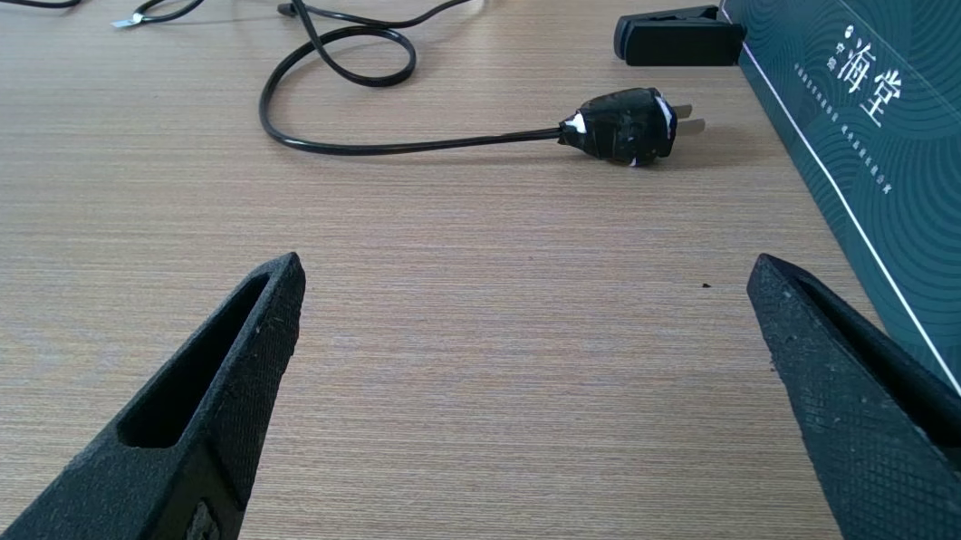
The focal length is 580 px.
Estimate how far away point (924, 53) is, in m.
0.162
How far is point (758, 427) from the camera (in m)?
0.154
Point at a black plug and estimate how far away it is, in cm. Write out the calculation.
Location: (621, 128)
Endpoints: (560, 126), (704, 126)
Apparent size = 704 - 560 = 144 px
Physical size ≈ 6.0 cm
Depth = focal length * physical size / apparent size = 580 * 6.0 / 144 = 24.2 cm
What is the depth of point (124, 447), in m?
0.070
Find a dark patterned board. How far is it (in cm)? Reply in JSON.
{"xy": [924, 153], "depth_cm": 16.1}
